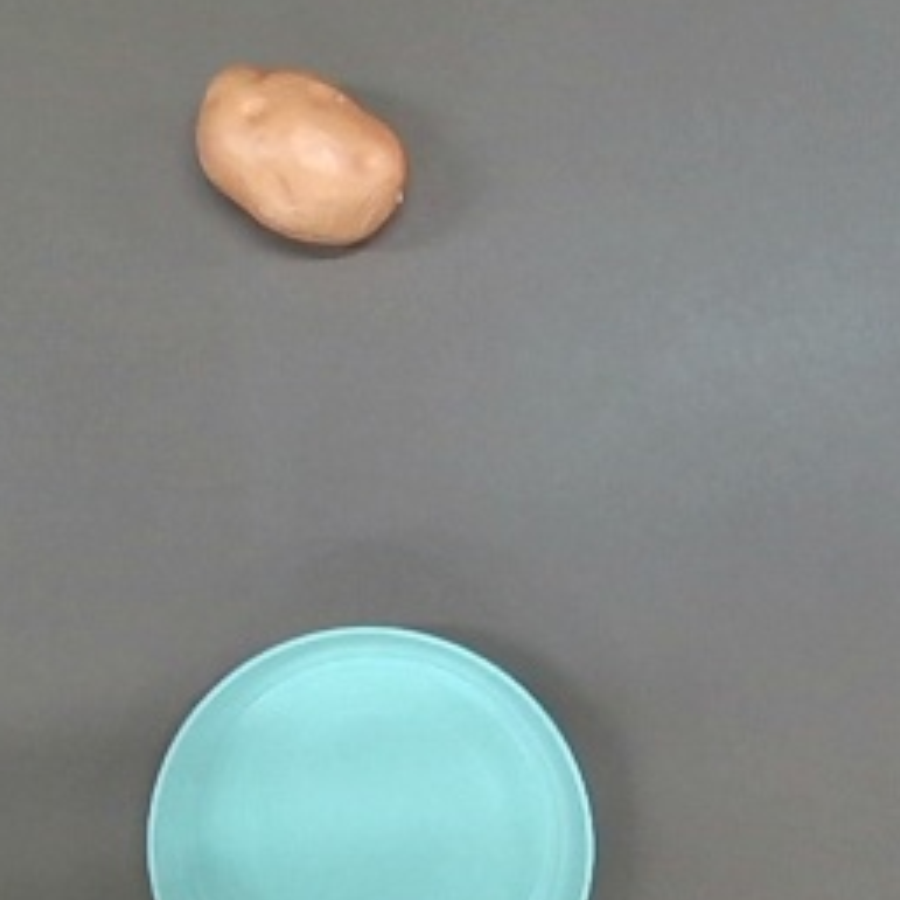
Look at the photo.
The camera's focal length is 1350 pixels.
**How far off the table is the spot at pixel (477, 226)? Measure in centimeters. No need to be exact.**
0

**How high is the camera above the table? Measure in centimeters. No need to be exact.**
62

